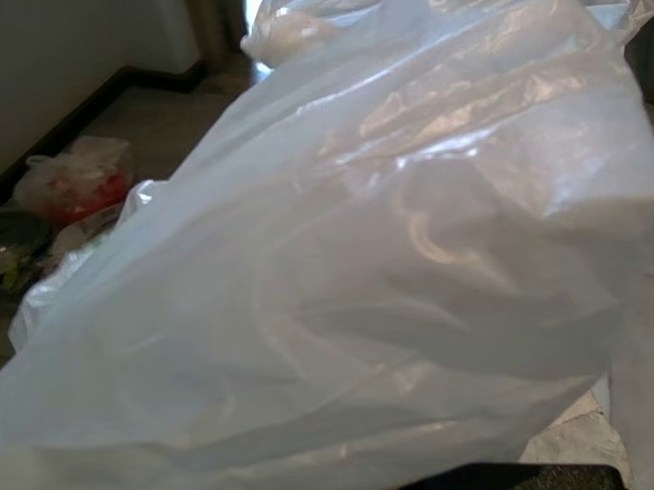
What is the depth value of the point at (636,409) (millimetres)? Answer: From the viewpoint of this photo, the point at (636,409) is 744 millimetres away.
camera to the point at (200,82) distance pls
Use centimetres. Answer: The distance between the lens and the point at (200,82) is 148.0 centimetres.
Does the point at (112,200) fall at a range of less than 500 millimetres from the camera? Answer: No.
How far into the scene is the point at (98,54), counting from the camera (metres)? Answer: Measured from the camera, the point at (98,54) is 1.380 metres away.
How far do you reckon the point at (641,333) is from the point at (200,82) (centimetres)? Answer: From the point at (641,333) to the point at (200,82) it is 118.3 centimetres.
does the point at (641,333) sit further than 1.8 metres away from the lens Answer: No.
